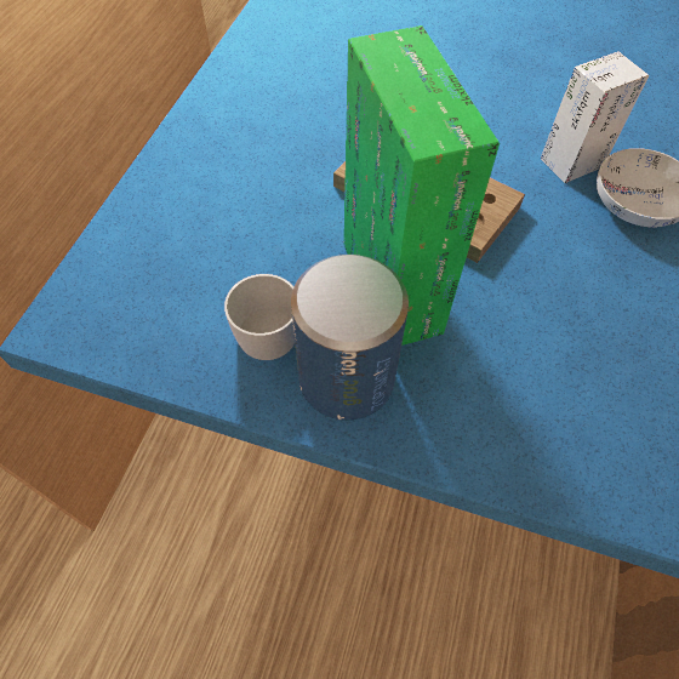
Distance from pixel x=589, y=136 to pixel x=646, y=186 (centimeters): 8.8 cm
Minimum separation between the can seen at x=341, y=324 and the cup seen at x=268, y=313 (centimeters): 1.1 cm
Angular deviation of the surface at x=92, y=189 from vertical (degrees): 0 degrees
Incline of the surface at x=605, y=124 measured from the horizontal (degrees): 90 degrees
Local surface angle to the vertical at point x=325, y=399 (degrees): 0 degrees
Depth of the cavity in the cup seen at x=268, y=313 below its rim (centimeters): 4.1 cm
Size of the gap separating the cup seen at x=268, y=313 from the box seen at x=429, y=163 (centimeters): 6.0 cm
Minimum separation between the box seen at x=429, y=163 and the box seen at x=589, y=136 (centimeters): 17.7 cm
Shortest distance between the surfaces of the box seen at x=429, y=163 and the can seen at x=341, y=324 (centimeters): 0.4 cm
